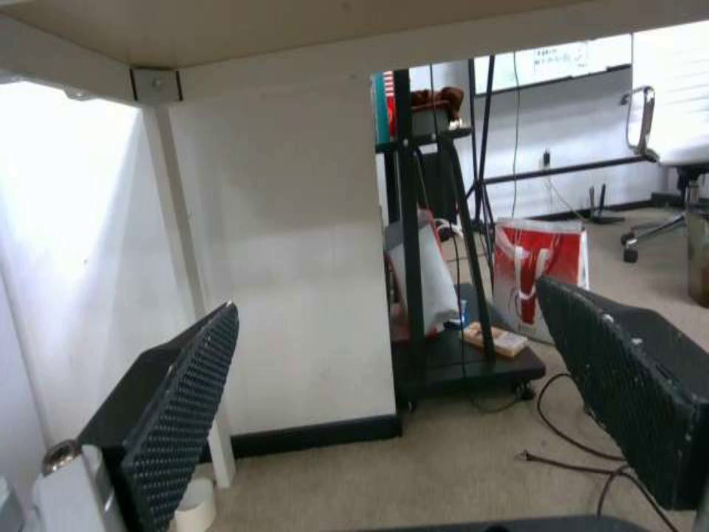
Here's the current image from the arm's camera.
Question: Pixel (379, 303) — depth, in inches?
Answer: 34.6 in

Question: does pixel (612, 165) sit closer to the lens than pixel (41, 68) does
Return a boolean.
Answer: False

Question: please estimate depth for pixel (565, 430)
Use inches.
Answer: 34.7 in

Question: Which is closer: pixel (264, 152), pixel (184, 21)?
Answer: Pixel (184, 21)

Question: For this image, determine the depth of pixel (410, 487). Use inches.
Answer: 31.3 in

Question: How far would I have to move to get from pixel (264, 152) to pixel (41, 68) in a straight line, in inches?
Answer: 16.4 in

